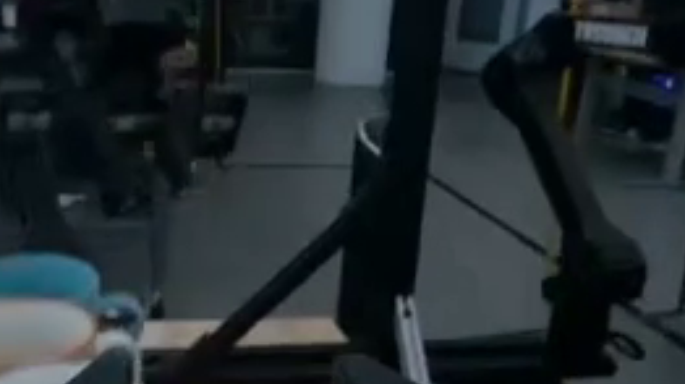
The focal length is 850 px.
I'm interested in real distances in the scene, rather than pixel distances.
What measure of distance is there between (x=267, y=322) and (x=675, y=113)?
461.9 centimetres

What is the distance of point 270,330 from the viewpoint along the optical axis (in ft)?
3.347

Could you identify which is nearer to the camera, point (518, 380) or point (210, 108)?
point (210, 108)

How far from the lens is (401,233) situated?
91.4 centimetres

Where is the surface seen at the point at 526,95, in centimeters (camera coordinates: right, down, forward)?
(20.6, -11.0, 105.5)

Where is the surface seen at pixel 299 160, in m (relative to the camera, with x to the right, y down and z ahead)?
(-0.284, -0.189, 5.282)

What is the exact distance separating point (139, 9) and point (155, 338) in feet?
1.618

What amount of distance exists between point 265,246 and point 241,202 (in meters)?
0.674

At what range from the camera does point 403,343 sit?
929 millimetres

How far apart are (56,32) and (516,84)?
0.594 metres

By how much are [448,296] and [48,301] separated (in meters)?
2.900

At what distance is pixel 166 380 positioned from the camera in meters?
0.881

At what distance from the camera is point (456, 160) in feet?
16.574

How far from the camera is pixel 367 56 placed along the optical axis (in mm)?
5971

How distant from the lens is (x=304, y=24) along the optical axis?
575.8cm

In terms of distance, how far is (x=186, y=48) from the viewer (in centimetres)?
61.7

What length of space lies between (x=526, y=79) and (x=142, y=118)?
0.594m

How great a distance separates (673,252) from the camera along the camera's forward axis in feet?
13.209

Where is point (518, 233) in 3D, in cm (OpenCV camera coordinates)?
(74.4, 19.0, 392.2)
